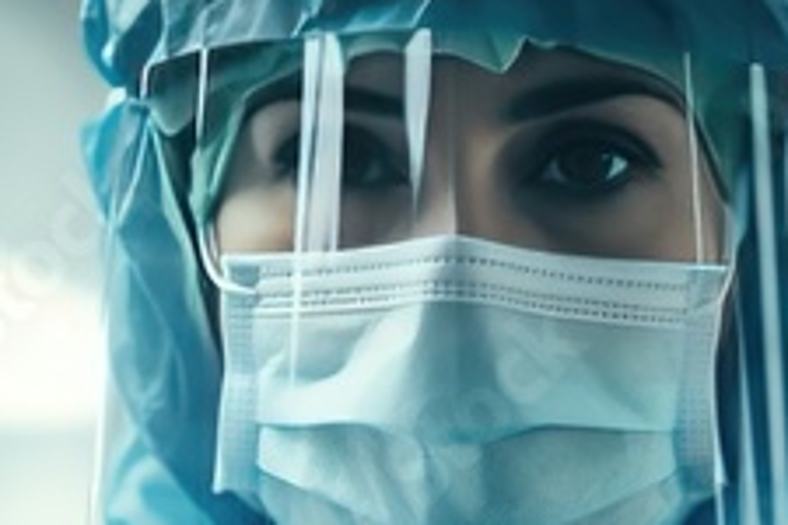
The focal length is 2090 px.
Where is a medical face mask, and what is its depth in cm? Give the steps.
Position in the image: (471, 432)
Edge pixels: (222, 407), (716, 453)
Apparent size = √((716 − 222)² + (453 − 407)²) = 496 px
True size ≈ 13.4 cm
Distance from the camera = focal length × true size ÷ apparent size = 2090 × 13.4 ÷ 496 = 56.5 cm
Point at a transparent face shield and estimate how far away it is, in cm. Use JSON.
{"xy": [502, 369], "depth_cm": 55.5}
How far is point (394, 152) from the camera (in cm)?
56.5
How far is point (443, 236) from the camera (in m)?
0.554
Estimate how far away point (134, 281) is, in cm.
61.0
